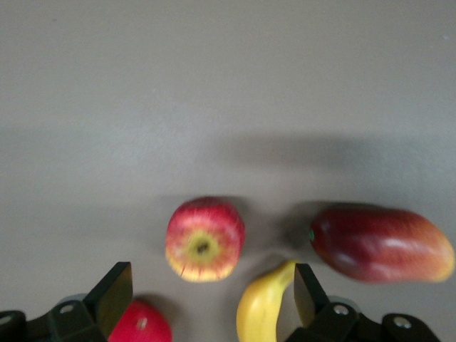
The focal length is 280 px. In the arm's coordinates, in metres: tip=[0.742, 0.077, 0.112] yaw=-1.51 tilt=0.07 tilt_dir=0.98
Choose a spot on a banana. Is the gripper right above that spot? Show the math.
Banana: pixel (267, 310)
Spot straight below the gripper: (221, 249)
Error right in the image ≈ 0.038 m
Error up in the image ≈ -0.068 m
Image right, in the arm's axes = (cos(yaw), sin(yaw)) = (cos(-1.51), sin(-1.51)) = (0.061, -0.998)
Image up, in the arm's axes = (-sin(yaw), cos(yaw)) = (0.998, 0.061)
Move = error right · image right + error up · image up = 0.038 · (0.061, -0.998) + (-0.068) · (0.998, 0.061) = (-0.066, -0.042) m
New position = tip + move = (0.742, 0.077) + (-0.066, -0.042) = (0.676, 0.035) m
Distance to move = √((-0.066)² + (-0.042)²) = 0.078 m
Lined up (within 0.02 m)? 0.078 ≥ 0.02, so no
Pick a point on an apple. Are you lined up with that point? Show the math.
Apple: pixel (205, 239)
Spot straight below the gripper: (221, 249)
Error right in the image ≈ -0.013 m
Error up in the image ≈ 0.008 m
Image right, in the arm's axes = (cos(yaw), sin(yaw)) = (cos(-1.51), sin(-1.51)) = (0.061, -0.998)
Image up, in the arm's axes = (-sin(yaw), cos(yaw)) = (0.998, 0.061)
Move = error right · image right + error up · image up = -0.013 · (0.061, -0.998) + 0.008 · (0.998, 0.061) = (0.007, 0.013) m
New position = tip + move = (0.742, 0.077) + (0.007, 0.013) = (0.749, 0.090) m
Distance to move = √(0.007² + 0.013²) = 0.015 m
Lined up (within 0.02 m)? 0.015 < 0.02, so yes
